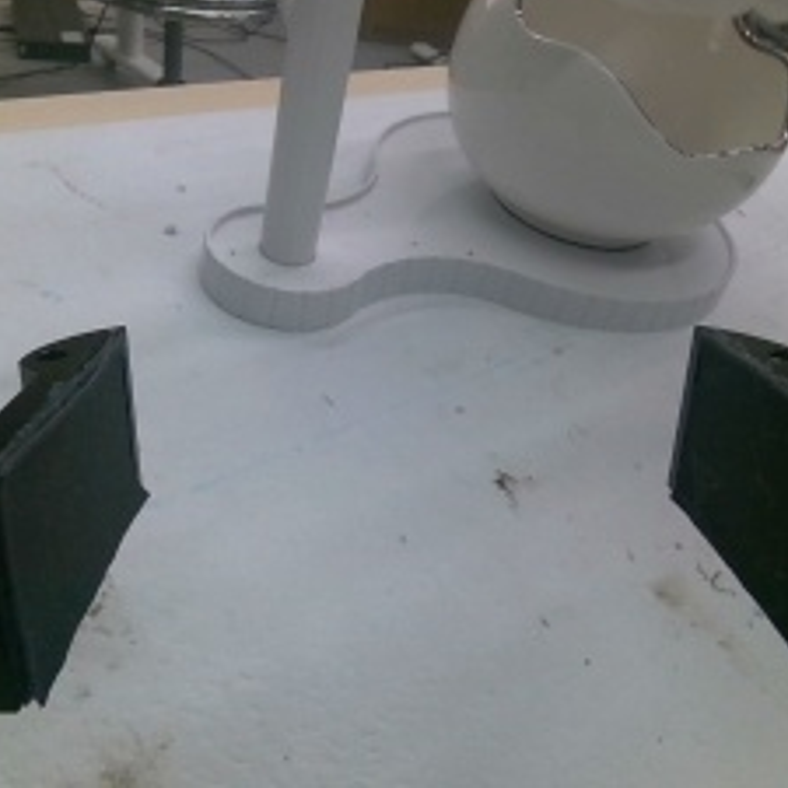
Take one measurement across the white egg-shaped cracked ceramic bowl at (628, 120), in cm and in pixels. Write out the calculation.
Real span ≈ 12.4 cm
Edge pixels: (453, 54), (771, 164)
Span in the image = √((771 - 453)² + (164 - 54)²) = 336 px
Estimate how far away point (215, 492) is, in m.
0.20
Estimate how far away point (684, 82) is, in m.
0.34
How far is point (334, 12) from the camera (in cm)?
21.4
